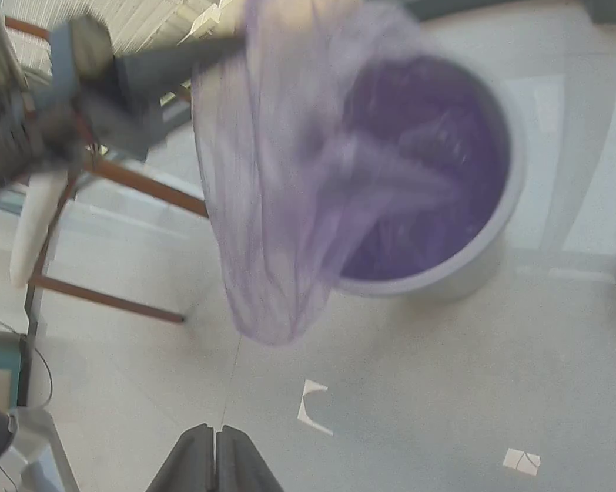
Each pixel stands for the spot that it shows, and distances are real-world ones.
Query: Tell me how far it is between pixel column 382, row 336 and pixel column 27, row 464.
Result: 52.8 cm.
Query: What distance is pixel column 7, row 446 from the camera at?
Result: 21.7 cm.
Query: Tell me if pixel column 27, row 464 is nearer to the camera than 10 cm. (Y/N)
Result: N.
